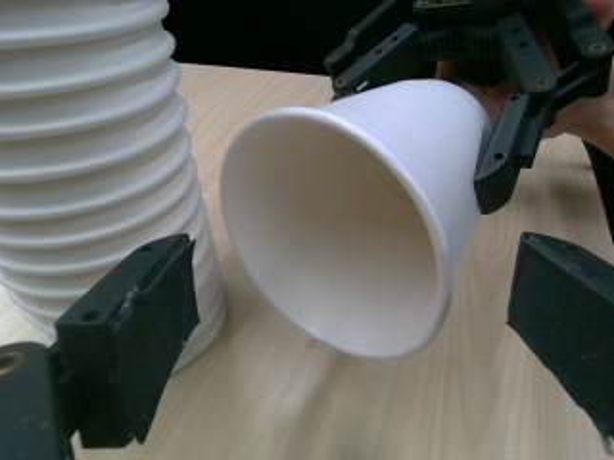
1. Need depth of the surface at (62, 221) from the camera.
Approx. 138 millimeters.
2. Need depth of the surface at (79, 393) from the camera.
Approx. 66 millimeters.
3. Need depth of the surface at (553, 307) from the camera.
Approx. 71 millimeters.
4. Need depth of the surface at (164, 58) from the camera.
Approx. 141 millimeters.
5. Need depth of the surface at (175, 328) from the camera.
Approx. 85 millimeters.
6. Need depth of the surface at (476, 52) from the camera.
Approx. 187 millimeters.
